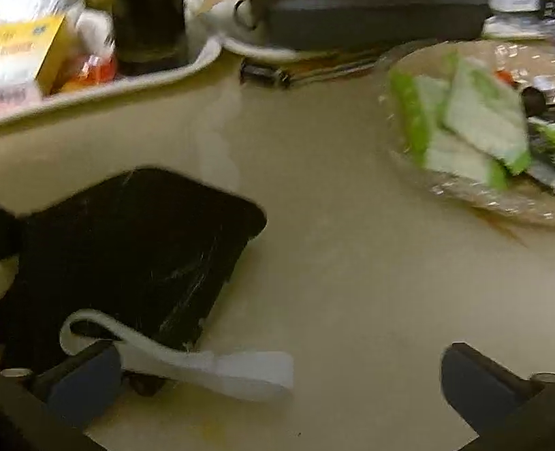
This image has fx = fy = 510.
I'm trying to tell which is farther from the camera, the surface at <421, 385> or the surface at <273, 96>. the surface at <273, 96>
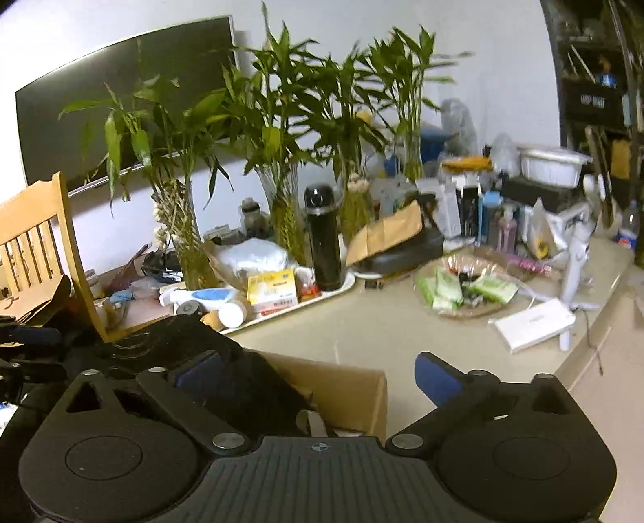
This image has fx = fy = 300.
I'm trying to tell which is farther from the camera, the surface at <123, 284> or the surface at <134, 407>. the surface at <123, 284>
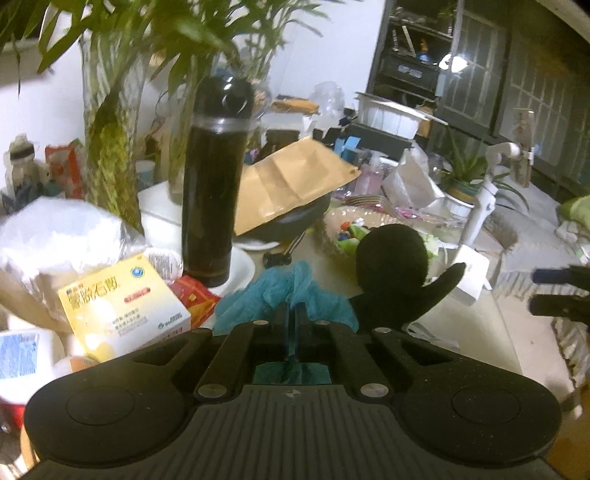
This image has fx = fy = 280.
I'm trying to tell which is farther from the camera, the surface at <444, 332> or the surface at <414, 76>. the surface at <414, 76>
